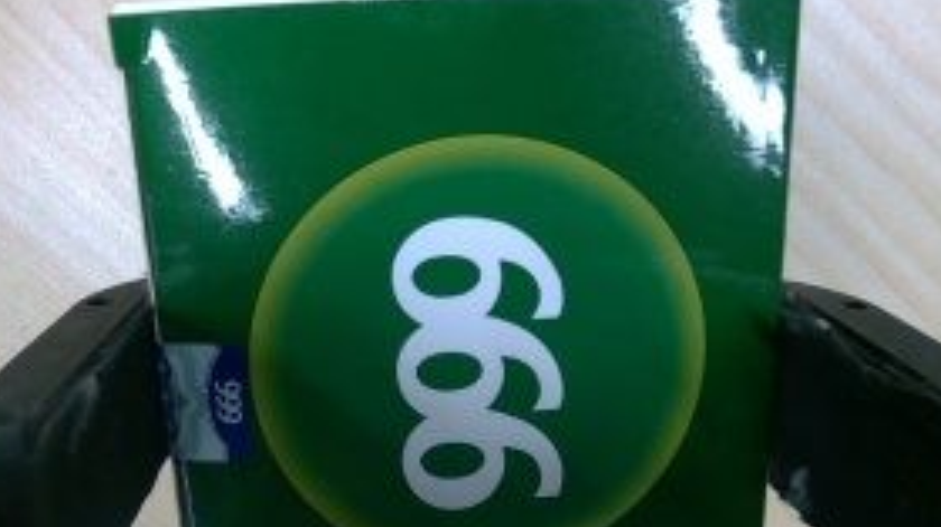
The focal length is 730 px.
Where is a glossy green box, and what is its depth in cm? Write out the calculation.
Position in the image: (462, 172)
Edge pixels: (167, 338), (775, 315)
Apparent size = √((775 − 167)² + (338 − 315)²) = 608 px
Actual size ≈ 7.0 cm
Depth = focal length × actual size / apparent size = 730 × 7.0 / 608 = 8.4 cm
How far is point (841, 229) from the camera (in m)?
0.165
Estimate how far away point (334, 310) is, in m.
0.082
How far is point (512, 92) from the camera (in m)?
0.077
